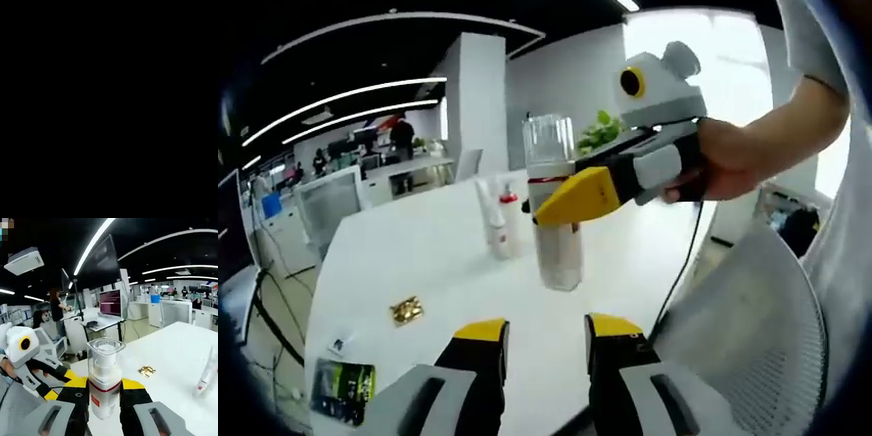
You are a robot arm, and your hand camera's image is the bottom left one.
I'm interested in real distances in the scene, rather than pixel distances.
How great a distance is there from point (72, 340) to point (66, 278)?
1.147m

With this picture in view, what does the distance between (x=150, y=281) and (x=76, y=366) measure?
6.231 meters

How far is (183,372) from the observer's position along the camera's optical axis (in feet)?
1.012

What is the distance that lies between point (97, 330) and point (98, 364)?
1.949 ft

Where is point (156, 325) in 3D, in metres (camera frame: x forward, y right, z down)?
(2.821, 1.460, -0.073)

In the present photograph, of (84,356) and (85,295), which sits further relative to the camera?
(85,295)

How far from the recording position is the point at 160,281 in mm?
5037

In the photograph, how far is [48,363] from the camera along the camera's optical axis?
6.44 inches

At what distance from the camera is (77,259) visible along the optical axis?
2.688 metres

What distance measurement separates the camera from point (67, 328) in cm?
173.4

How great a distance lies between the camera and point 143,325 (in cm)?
324.3

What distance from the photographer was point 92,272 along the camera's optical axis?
33.43 inches

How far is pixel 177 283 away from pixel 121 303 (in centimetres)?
594.9

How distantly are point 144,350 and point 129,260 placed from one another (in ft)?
14.366

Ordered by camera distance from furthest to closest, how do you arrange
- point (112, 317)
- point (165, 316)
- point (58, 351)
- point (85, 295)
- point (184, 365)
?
point (85, 295) → point (58, 351) → point (165, 316) → point (112, 317) → point (184, 365)

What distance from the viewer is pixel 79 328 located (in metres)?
1.788

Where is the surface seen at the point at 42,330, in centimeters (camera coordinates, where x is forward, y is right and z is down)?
(106.6, -85.9, 3.0)

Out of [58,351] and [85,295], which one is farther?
[85,295]

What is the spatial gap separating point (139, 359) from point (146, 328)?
2.612 meters

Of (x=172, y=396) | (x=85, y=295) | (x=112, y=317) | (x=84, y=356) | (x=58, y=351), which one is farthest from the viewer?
(x=85, y=295)

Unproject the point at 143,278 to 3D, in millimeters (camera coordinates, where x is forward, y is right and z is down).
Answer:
(5200, 2093, -2908)

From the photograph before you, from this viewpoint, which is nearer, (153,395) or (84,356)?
(153,395)

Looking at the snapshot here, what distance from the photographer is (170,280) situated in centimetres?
479.9
